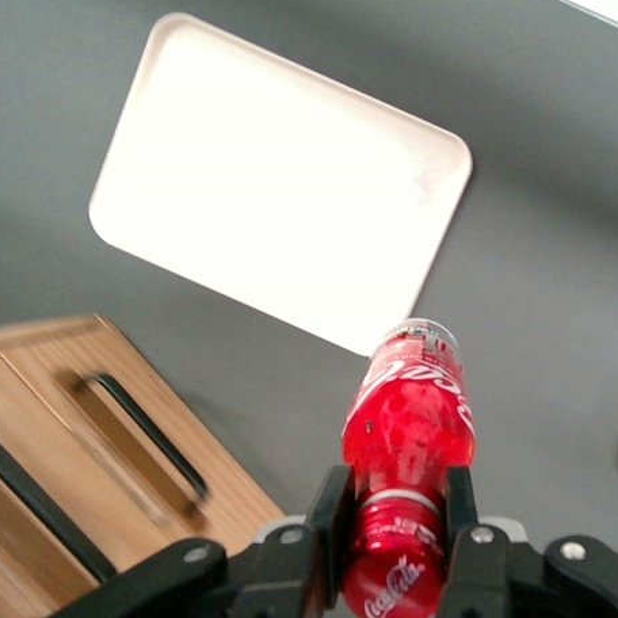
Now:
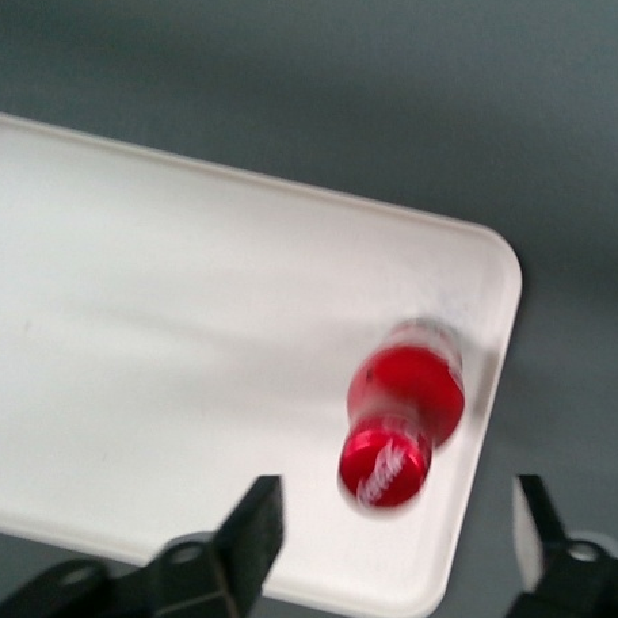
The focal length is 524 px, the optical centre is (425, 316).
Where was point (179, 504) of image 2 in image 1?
[250, 265]
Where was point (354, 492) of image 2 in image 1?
moved
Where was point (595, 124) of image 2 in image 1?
[527, 88]
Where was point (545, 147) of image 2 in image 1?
[497, 95]
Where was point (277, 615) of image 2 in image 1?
[293, 344]
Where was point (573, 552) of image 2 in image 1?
on the gripper
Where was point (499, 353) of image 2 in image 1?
[450, 208]
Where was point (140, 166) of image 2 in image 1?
[268, 63]
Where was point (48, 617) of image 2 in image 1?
on the gripper
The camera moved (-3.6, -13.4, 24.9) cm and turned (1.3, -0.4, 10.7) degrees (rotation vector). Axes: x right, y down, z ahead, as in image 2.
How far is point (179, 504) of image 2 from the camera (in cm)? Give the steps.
Match in image 1: (250, 265)
Lens distortion: small
With the camera's turn undone = (250, 265) rotated by (-1.3, 0.4, -10.7) degrees = (249, 310)
Parallax in y = 310 - 504 = -194 px
Pixels from centre = 310 - 316 = -6 px
Depth = (focal length · move down - pixels from centre · move ahead) / parallax = (524 · (-13.4) - (-6) · 24.9) / (-194) = (-7021.6 - (-149.4)) / (-194) = -6872.2 / (-194) = 35.4 cm
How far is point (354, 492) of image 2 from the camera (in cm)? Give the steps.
Match in image 1: it moved, so can't triangulate
Depth by eye ≈ 16.7 cm
